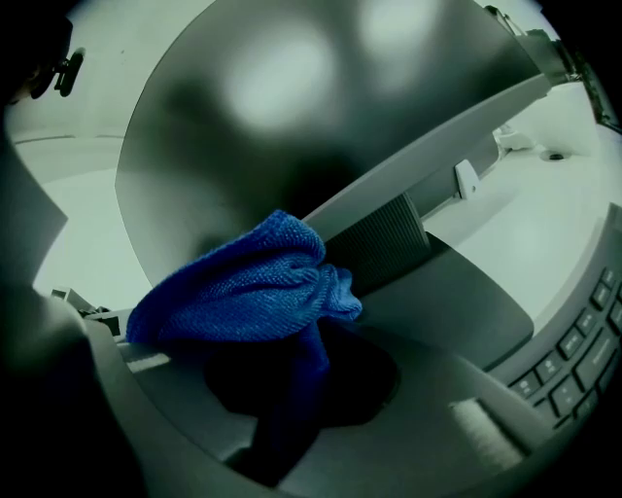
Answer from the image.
Q: What's the distance from my viewpoint to the spot at pixel column 332, row 107?
Options: 24.0 centimetres | 13.9 centimetres
A: 24.0 centimetres
Q: How far does the camera sit from the spot at pixel column 264, row 109?
Options: 40.1 centimetres | 14.9 centimetres | 24.4 centimetres
A: 24.4 centimetres
Q: Between the spot at pixel column 332, row 107 and the spot at pixel column 264, row 109, how far is it?
Options: 9.7 centimetres | 14.5 centimetres
A: 14.5 centimetres
